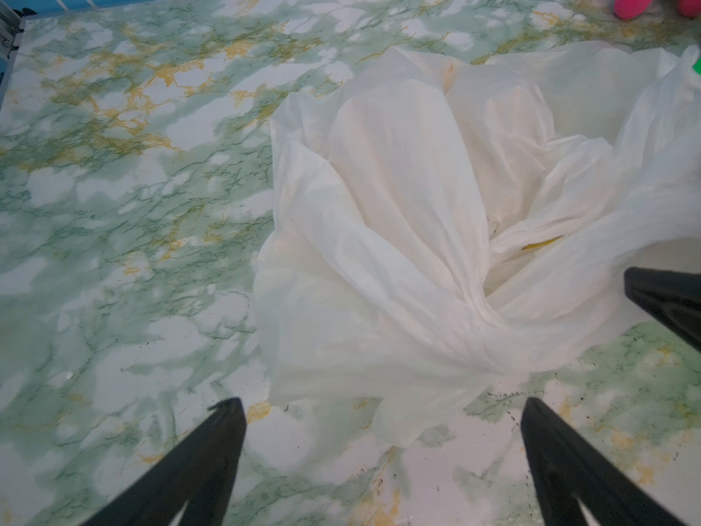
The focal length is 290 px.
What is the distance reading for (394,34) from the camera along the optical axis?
0.318m

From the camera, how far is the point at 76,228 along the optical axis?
296 mm

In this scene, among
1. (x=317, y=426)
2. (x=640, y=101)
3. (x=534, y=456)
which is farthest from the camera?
(x=317, y=426)

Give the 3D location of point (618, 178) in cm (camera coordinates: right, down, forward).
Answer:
(11.1, -3.2, 10.8)

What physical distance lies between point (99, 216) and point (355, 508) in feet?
1.040

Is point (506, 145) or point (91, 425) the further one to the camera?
point (91, 425)

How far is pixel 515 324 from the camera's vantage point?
0.347 ft

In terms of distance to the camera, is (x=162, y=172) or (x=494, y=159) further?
(x=162, y=172)

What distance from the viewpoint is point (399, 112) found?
12.2cm

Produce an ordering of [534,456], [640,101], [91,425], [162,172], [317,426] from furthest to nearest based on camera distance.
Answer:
[162,172] > [91,425] > [317,426] > [640,101] > [534,456]

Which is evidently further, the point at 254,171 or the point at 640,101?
the point at 254,171

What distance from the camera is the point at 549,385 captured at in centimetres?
21.0

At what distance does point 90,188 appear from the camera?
1.005ft

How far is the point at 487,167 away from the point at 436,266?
2.13 inches

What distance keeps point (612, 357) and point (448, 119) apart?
22.2 cm

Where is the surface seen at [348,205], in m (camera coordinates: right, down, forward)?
(0.000, -0.022, 0.119)

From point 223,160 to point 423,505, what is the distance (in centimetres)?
31.5

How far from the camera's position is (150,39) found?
356 millimetres

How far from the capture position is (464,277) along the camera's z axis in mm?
102

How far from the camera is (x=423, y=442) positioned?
212mm

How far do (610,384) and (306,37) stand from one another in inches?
16.84

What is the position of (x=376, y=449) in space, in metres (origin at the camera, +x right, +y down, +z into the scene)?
(0.020, 0.123, 0.215)

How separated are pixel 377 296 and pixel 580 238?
0.079 meters
